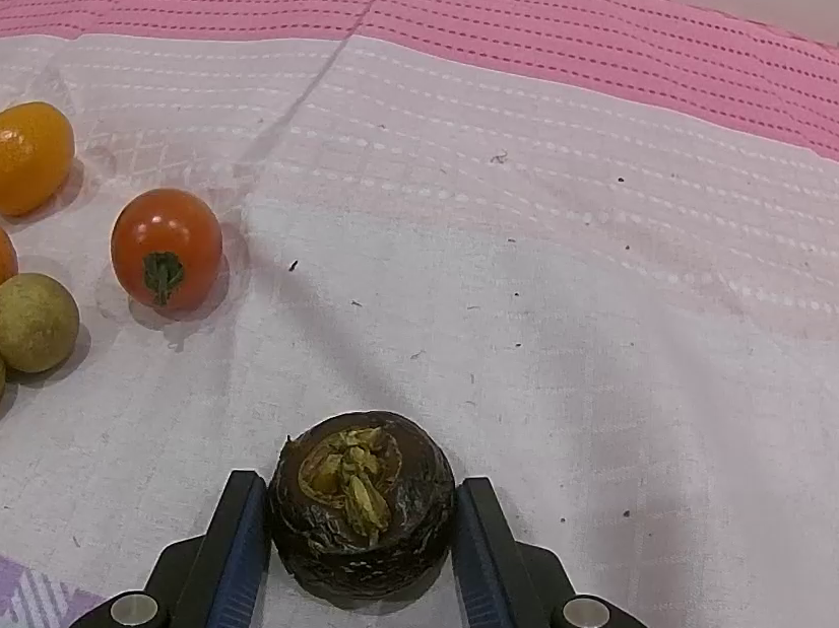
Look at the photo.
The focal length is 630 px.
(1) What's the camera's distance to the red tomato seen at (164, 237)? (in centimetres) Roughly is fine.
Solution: The depth is 14 cm.
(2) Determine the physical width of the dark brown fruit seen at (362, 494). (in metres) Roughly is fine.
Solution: Close to 0.03 m.
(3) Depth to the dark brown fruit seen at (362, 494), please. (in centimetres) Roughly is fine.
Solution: The dark brown fruit seen at (362, 494) sits about 11 cm away.
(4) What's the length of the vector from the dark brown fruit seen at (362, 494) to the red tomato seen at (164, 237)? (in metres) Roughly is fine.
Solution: About 0.08 m apart.
